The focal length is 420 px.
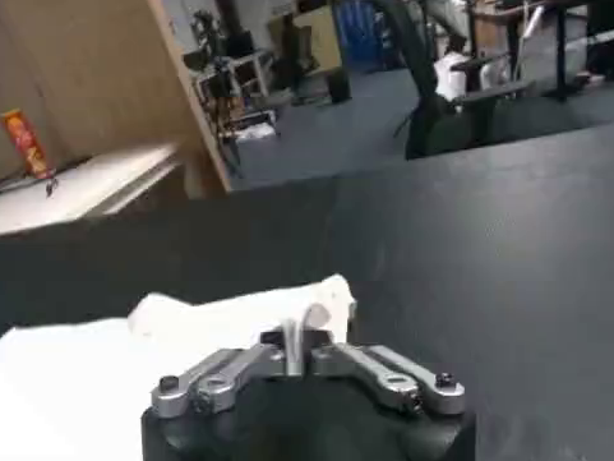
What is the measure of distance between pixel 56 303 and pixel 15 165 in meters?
1.42

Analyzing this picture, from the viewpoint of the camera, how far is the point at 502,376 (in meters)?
0.22

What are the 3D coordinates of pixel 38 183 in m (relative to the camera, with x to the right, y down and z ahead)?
(-0.832, -0.147, 1.221)

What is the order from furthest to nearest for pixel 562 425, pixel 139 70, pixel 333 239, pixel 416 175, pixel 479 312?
pixel 139 70, pixel 416 175, pixel 333 239, pixel 479 312, pixel 562 425

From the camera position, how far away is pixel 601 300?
0.25 metres

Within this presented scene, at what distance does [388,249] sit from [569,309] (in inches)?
5.51

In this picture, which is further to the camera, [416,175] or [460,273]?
[416,175]

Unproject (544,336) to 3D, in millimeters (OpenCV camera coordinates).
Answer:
(128, 57, 233)

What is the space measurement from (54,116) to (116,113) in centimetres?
23.9

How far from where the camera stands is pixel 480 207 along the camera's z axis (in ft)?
1.24

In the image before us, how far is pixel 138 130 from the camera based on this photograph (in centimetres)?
140.6

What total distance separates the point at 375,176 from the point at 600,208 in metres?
0.24

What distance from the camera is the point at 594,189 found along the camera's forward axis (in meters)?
0.36

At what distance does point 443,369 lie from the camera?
9.00 inches

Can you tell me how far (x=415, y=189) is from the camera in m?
0.45

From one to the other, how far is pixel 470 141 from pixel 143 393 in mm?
1331

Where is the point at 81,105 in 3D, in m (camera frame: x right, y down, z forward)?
(-0.779, -0.432, 1.373)

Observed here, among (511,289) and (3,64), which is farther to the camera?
(3,64)

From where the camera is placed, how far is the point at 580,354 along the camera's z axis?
0.22 meters

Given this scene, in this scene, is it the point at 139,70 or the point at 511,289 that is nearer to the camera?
the point at 511,289

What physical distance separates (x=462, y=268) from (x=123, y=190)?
828mm

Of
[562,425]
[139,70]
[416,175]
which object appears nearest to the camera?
[562,425]

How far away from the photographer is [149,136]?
1.42 m
